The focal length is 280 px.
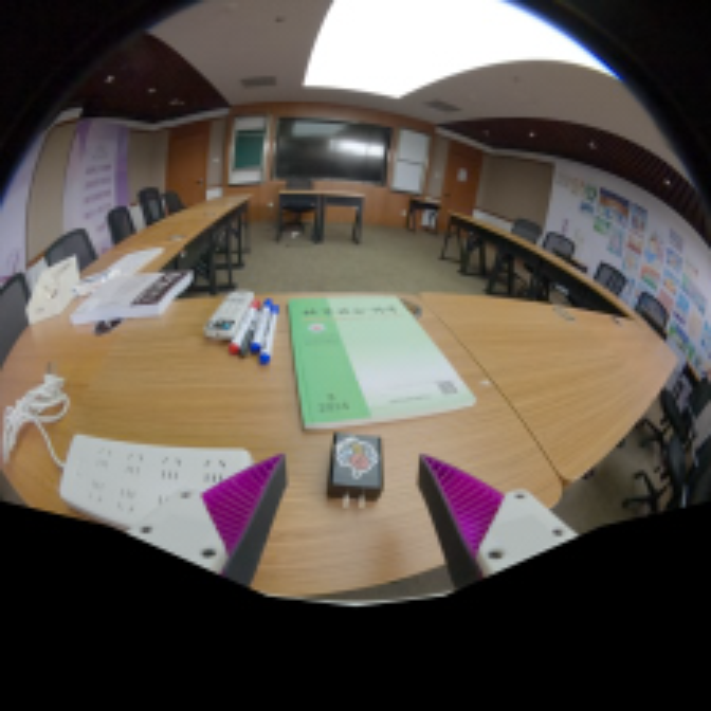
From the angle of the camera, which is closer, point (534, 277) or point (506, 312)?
point (506, 312)

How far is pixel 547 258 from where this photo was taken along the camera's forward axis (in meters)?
2.029

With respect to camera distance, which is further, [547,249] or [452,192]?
[452,192]

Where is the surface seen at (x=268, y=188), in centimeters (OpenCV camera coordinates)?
(-168.1, -317.4, 445.1)

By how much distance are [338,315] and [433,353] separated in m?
0.164

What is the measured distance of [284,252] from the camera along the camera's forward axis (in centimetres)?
316.0

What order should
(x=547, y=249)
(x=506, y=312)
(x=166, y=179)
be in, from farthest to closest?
(x=166, y=179) → (x=547, y=249) → (x=506, y=312)

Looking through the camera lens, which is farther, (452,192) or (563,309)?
(452,192)

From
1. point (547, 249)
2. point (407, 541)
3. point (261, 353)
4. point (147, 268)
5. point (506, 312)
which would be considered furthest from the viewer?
point (547, 249)

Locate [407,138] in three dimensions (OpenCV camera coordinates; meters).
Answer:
(1.083, -4.504, 4.381)

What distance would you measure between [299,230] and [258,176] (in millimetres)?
1747

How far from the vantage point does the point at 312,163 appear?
4.346m

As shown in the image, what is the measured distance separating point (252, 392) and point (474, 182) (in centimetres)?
725.9

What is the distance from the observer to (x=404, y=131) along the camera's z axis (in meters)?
4.275

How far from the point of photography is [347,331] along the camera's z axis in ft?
1.366

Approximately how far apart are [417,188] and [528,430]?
20.292 ft

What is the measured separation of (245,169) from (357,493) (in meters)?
5.699

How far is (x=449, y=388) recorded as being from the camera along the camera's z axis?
0.337m

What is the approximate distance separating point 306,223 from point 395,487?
16.612 feet

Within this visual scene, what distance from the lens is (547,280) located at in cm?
231.0

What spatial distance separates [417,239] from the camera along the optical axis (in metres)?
4.761

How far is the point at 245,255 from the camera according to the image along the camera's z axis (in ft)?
9.810

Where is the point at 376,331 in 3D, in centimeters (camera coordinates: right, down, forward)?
(3.1, -3.5, 42.6)
